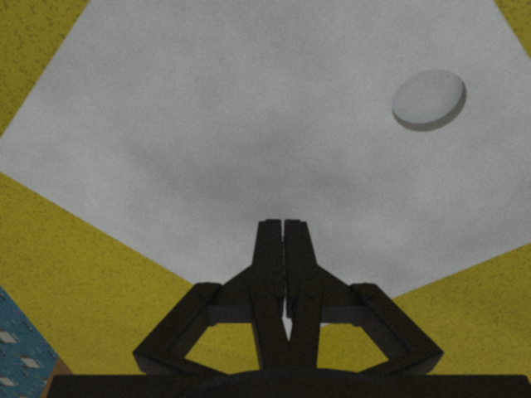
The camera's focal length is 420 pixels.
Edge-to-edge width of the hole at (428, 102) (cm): 2.5
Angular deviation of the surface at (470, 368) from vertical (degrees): 90
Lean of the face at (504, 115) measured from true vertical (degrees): 90
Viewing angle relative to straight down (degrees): 44
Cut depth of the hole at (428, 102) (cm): 0.6
